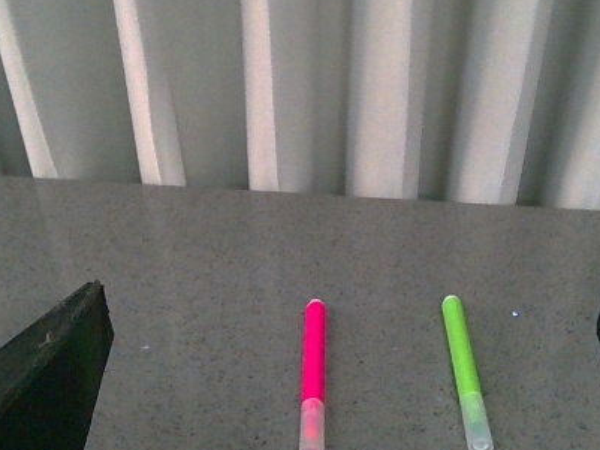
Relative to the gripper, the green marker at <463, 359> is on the right.
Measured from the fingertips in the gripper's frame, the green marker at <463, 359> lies 4.4 inches right, 10.3 inches down and 8.9 inches forward.
